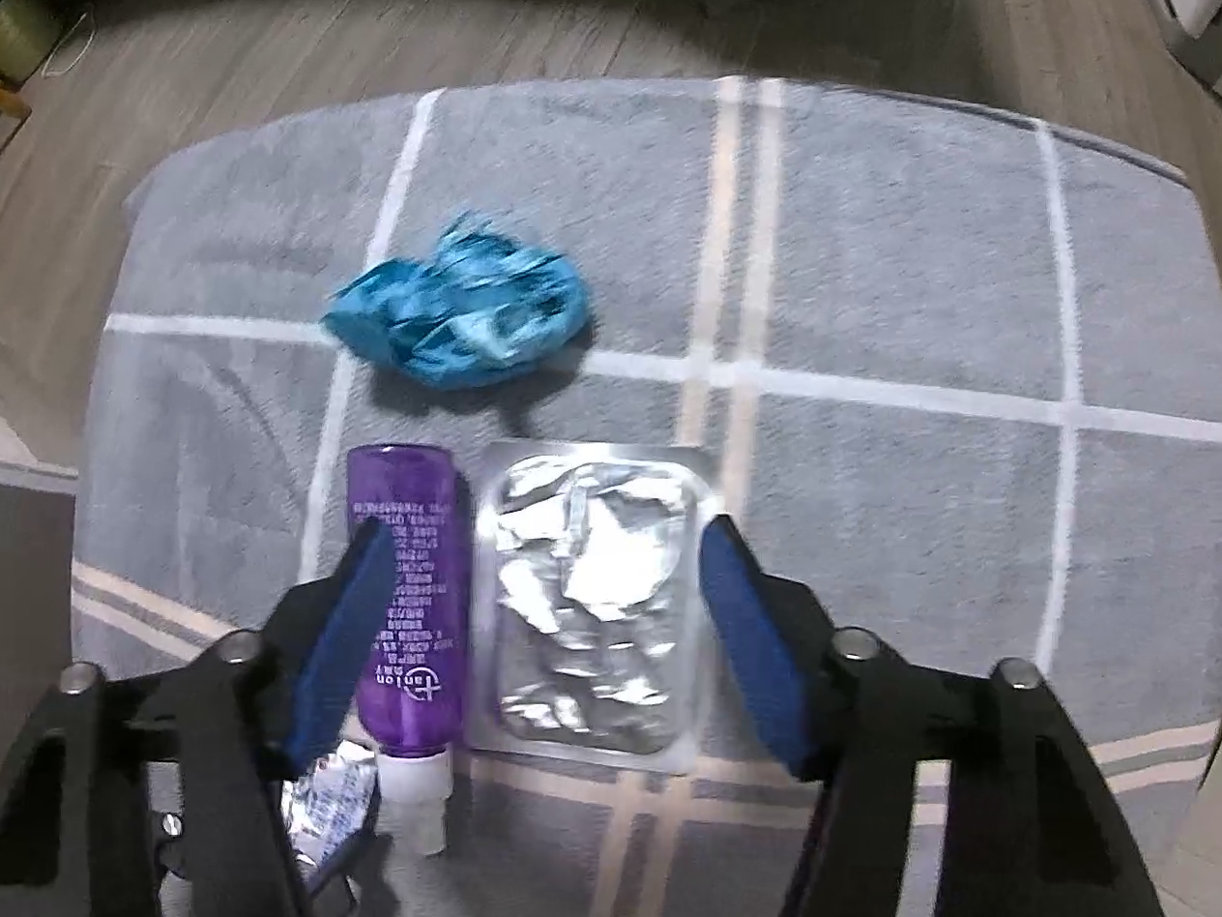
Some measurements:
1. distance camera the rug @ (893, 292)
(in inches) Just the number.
6.4
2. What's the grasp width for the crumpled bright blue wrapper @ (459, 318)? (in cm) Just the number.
4.5
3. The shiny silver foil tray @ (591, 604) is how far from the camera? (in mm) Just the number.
153
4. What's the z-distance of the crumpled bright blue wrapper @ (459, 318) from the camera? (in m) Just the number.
0.155
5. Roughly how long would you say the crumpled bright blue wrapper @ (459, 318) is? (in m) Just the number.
0.065
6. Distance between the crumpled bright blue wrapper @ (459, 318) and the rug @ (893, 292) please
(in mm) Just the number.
132
